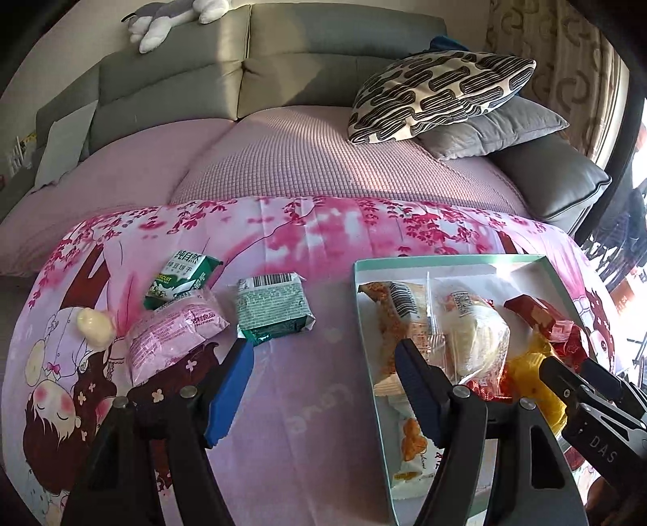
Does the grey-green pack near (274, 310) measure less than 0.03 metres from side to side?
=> No
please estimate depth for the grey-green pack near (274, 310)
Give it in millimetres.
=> Approximately 193 millimetres
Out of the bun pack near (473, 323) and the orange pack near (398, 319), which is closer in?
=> The bun pack
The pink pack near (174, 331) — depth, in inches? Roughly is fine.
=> Approximately 7 inches
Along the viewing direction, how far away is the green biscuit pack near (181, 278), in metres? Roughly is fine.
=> Approximately 0.21 metres
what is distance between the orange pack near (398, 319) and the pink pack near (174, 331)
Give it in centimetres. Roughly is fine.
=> Approximately 17 centimetres
